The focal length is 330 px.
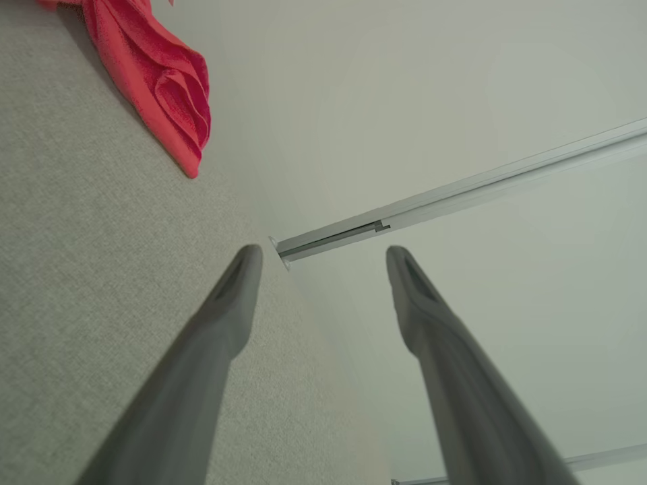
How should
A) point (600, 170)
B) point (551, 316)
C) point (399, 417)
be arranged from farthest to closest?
point (399, 417)
point (551, 316)
point (600, 170)

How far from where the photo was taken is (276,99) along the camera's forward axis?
639 millimetres

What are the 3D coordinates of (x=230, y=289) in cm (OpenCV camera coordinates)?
(-2.4, 1.2, 8.7)

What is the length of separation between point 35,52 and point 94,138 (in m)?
0.059

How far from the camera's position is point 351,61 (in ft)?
1.957

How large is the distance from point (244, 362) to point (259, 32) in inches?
22.43

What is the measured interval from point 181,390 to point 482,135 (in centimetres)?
71.4

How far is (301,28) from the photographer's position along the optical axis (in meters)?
0.578

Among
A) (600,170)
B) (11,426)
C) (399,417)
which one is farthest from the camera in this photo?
(399,417)

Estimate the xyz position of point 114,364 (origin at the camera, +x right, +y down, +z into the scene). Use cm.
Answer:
(-11.8, 6.9, 18.9)

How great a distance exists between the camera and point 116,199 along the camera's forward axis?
0.226 m

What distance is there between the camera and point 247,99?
64.4 centimetres

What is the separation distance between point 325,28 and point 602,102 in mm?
546

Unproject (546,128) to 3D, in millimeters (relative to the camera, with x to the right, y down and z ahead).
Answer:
(443, -226, 622)

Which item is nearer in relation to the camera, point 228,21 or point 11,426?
point 11,426

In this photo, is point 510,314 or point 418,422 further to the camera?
point 418,422

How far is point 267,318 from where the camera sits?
0.366 meters

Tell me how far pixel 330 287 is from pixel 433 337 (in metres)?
0.791

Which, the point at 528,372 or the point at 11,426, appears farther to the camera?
the point at 528,372

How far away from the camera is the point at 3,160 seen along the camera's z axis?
16.6cm

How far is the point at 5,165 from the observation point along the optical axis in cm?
16.6

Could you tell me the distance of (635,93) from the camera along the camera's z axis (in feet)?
1.888

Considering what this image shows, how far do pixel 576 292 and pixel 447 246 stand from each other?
35.2cm
